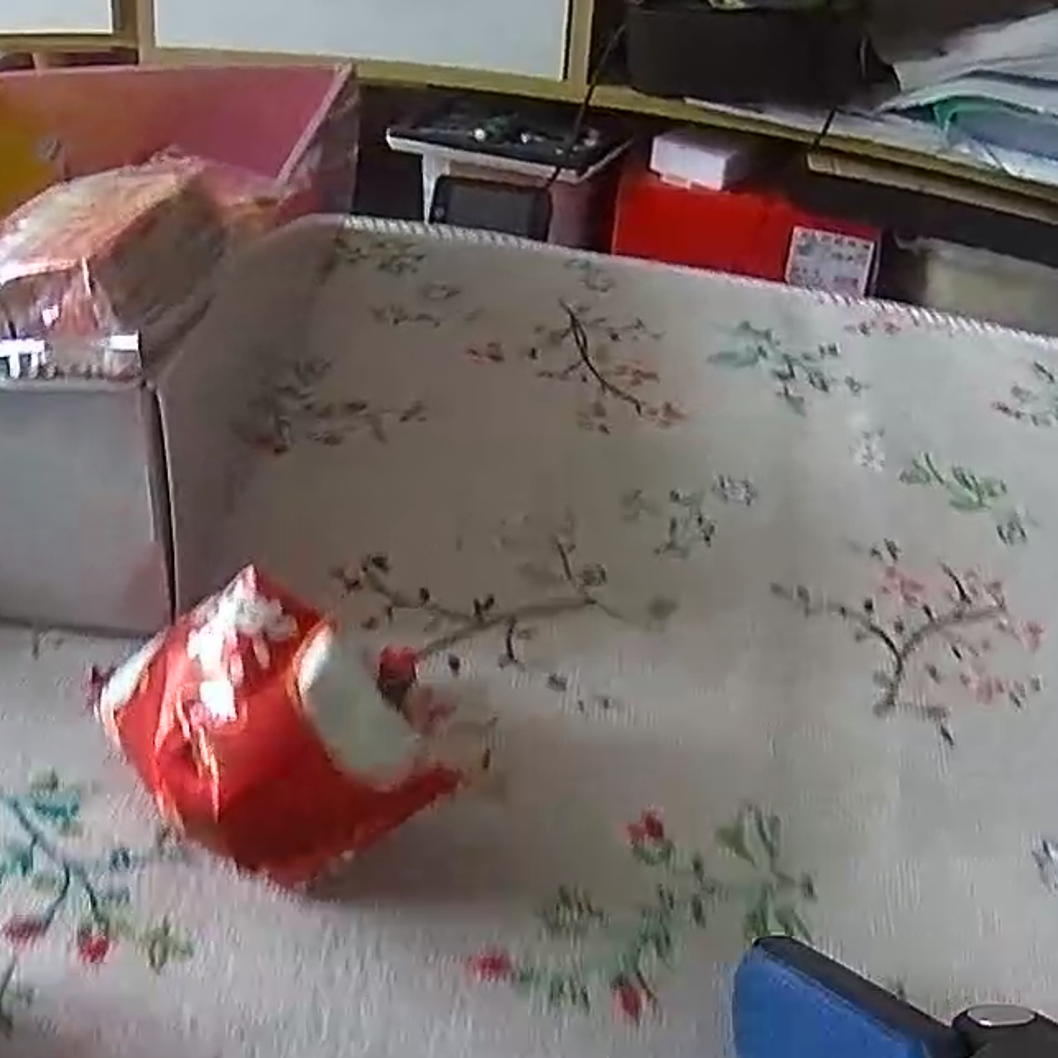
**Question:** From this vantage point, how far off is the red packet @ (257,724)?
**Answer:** 5.5 in

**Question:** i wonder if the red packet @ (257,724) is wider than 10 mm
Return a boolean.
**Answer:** true

